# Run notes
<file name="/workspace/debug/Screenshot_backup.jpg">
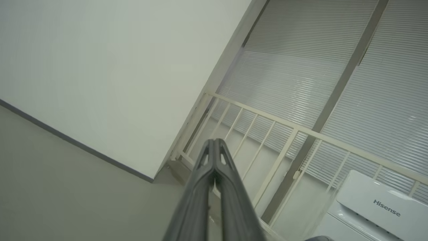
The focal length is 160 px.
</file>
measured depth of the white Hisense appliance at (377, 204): 15.7 in.
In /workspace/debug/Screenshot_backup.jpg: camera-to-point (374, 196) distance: 16.1 in.
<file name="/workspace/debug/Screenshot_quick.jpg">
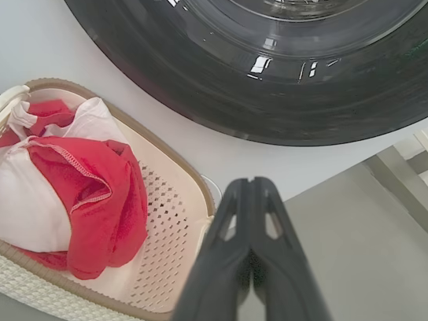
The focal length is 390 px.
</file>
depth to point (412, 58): 15.4 in.
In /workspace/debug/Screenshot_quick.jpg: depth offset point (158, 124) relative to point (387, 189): -44.5 in.
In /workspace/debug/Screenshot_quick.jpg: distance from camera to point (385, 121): 16.9 in.
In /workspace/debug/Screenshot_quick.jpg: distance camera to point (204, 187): 23.2 in.
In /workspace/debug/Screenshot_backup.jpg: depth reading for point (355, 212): 16.4 in.
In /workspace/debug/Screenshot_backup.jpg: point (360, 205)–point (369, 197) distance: 1.3 in.
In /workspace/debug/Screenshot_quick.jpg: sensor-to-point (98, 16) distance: 16.7 in.
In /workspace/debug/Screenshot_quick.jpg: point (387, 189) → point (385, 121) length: 55.4 in.
